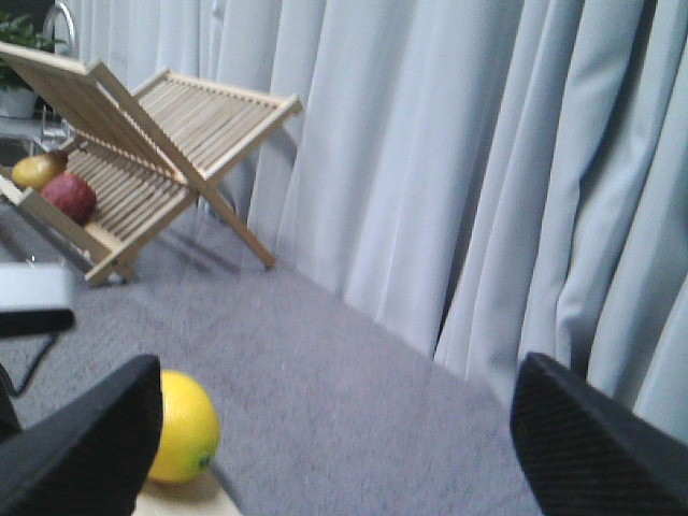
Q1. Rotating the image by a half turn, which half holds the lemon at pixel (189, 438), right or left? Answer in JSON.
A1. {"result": "right"}

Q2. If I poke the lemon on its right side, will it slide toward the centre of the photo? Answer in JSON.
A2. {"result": "no"}

